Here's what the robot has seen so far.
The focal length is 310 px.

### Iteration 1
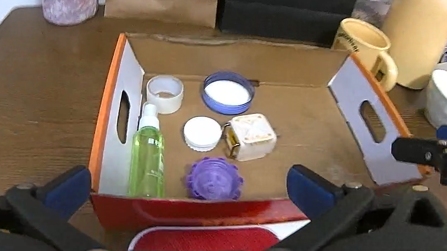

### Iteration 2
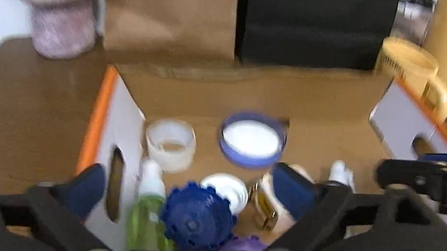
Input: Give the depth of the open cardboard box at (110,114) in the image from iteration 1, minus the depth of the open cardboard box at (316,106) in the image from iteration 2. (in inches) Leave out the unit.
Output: -1.9
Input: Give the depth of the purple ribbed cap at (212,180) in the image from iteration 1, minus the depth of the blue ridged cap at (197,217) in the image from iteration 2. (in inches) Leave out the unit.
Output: 3.4
